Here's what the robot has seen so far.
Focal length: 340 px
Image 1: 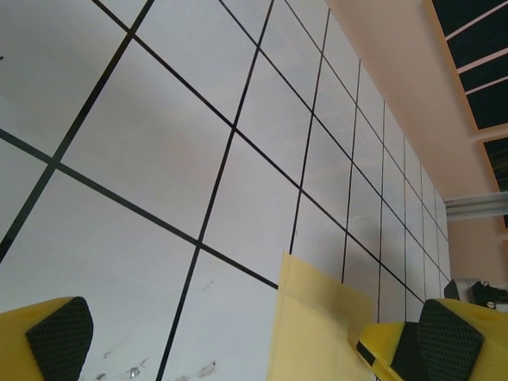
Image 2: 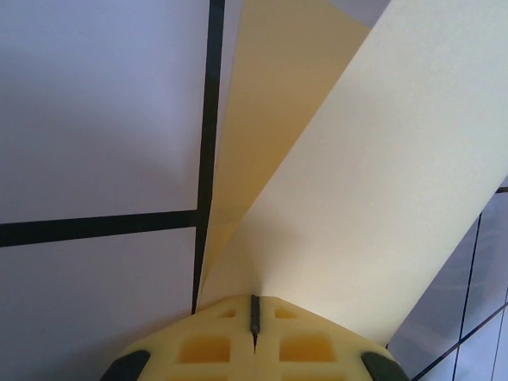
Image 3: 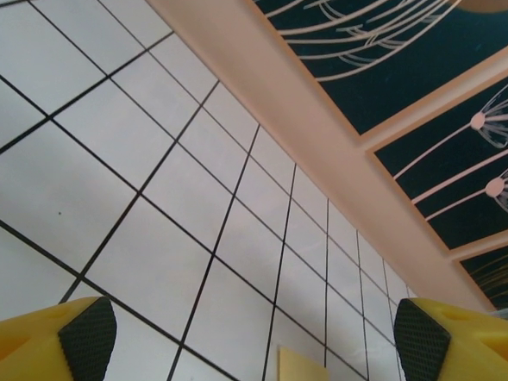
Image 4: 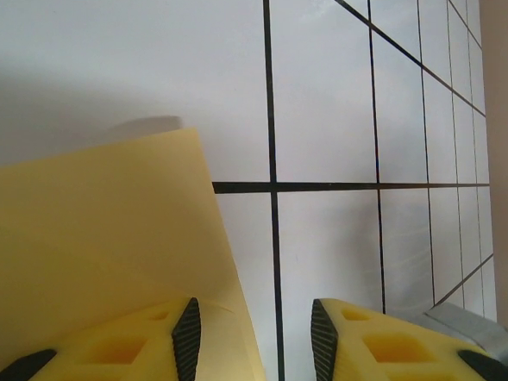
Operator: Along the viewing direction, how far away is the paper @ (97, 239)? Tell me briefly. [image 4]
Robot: Close to 82 mm.
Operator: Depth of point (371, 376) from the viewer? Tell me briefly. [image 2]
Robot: 57 mm from the camera.
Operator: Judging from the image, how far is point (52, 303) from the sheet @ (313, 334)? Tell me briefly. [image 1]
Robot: 265 mm
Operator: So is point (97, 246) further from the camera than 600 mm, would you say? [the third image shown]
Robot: no
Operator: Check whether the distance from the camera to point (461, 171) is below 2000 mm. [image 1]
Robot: yes
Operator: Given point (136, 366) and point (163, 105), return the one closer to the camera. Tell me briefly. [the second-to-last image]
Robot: Point (136, 366) is nearer the lens.
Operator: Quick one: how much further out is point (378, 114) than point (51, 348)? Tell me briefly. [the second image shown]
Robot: Point (378, 114) sits 38 mm further back.
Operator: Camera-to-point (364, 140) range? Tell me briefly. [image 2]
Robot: Roughly 101 mm.
